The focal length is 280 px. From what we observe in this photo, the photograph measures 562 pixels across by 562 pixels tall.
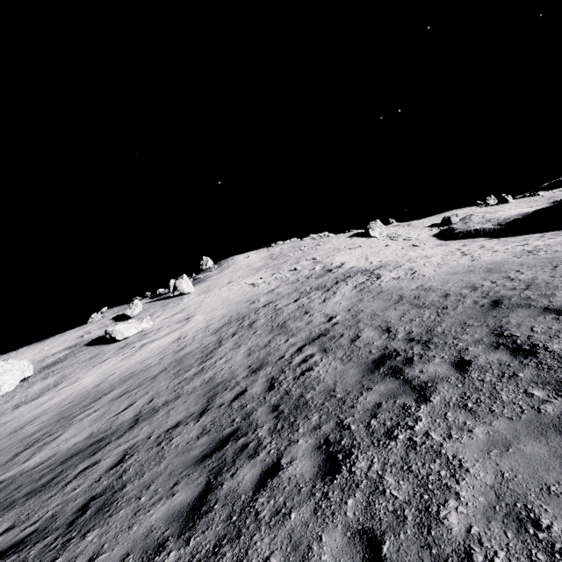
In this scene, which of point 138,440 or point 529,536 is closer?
point 529,536

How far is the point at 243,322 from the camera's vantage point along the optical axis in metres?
18.0

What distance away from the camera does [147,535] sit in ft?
13.4

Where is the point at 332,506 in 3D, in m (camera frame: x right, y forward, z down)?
(0.62, 3.38, 2.71)

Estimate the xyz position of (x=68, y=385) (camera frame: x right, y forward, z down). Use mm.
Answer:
(-13066, 17312, 6411)

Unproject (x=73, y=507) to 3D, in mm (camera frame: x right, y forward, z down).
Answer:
(-4201, 5684, 4574)

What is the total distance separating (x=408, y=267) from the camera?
18.9m

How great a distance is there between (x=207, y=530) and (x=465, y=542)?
307 centimetres

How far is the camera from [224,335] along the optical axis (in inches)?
653

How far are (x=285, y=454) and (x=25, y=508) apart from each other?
647 centimetres

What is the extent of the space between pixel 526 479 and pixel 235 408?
6118 millimetres

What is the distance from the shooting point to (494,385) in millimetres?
4516

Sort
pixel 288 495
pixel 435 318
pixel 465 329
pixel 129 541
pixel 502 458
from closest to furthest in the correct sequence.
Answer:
pixel 502 458
pixel 288 495
pixel 129 541
pixel 465 329
pixel 435 318

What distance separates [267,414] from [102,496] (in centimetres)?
361

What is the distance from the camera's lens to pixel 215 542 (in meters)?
3.51

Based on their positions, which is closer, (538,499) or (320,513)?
(538,499)

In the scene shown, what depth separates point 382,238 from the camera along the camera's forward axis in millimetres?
47844

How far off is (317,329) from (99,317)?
184ft

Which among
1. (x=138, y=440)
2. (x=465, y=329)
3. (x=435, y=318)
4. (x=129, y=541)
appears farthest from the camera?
(x=435, y=318)

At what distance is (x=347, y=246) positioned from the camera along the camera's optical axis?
4581 centimetres

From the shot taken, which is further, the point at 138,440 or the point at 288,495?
the point at 138,440

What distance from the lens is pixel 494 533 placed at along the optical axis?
2494 millimetres

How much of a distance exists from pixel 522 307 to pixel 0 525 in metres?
13.1
